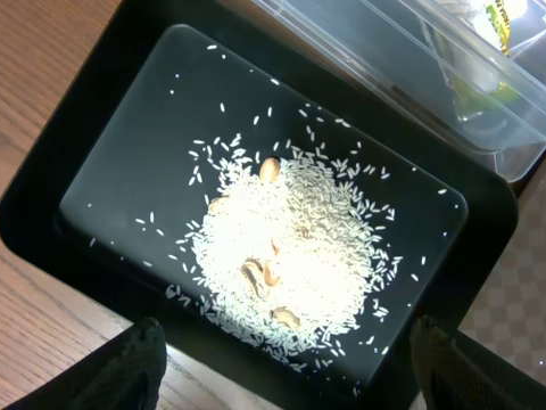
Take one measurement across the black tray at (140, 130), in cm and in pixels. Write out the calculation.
True span ≈ 19.2 cm
Edges: (178, 347), (337, 80)
Span in pixels = √((337 − 178)² + (347 − 80)²) = 311 px
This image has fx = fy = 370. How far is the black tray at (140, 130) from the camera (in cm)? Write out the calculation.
Depth = focal length × true span ÷ span in pixels = 370 × 19.2 ÷ 311 = 22.8 cm
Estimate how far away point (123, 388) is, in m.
0.072
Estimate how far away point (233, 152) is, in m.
0.253
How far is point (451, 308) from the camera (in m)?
0.233
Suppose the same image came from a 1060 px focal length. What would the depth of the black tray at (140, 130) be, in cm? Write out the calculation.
Depth = focal length × true span ÷ span in pixels = 1060 × 19.2 ÷ 311 = 65.4 cm
